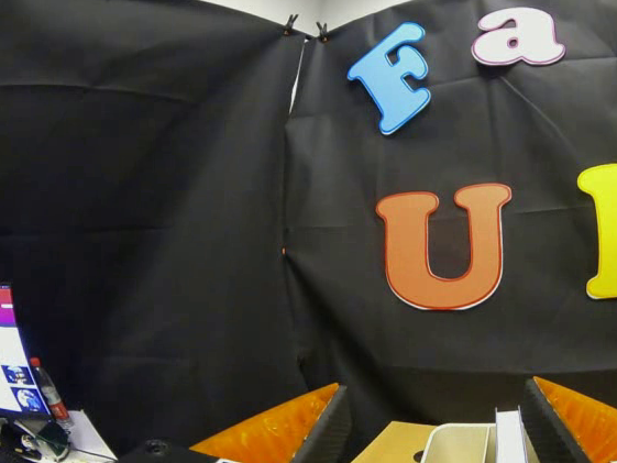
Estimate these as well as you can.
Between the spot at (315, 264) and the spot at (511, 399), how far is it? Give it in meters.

0.566

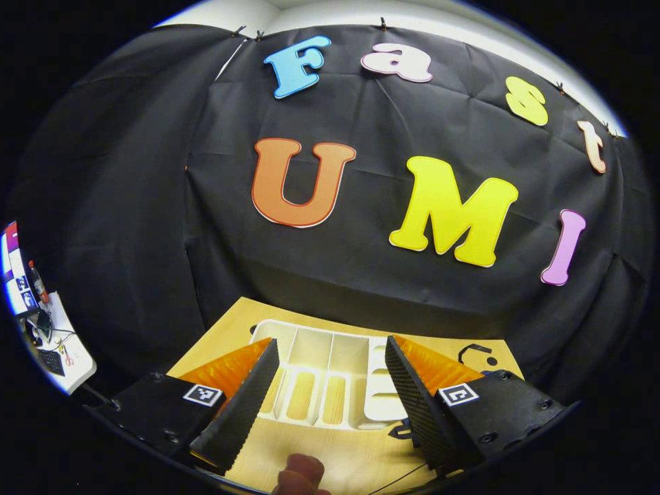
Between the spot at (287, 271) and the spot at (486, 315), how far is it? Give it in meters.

0.728

